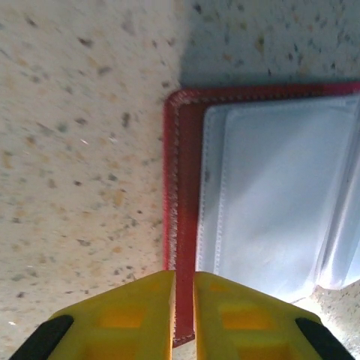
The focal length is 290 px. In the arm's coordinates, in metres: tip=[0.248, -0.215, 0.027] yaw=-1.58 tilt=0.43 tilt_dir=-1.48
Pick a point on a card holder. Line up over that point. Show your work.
Card holder: at (277, 195)
Where the gripper would land: (169, 262)
Gap right in the picture: about 0.040 m
Gap up in the picture: about 0.021 m
Picture right, in the arm's axes = (cos(yaw), sin(yaw)) = (cos(-1.58), sin(-1.58)) = (-0.009, -1.000)
Picture up, in the arm's axes = (-sin(yaw), cos(yaw)) = (1.000, -0.009)
Move = gap right * picture right + gap up * picture up = 0.040 * (-0.009, -1.000) + 0.021 * (1.000, -0.009) = (0.021, -0.040) m
Target = tip + move = (0.248, -0.215) + (0.021, -0.040) = (0.269, -0.255) m
Distance to move = sqrt(0.021^2 + (-0.040)^2) = 0.045 m
Lined up already (within 0.02 m)? 0.045 >= 0.02, so no
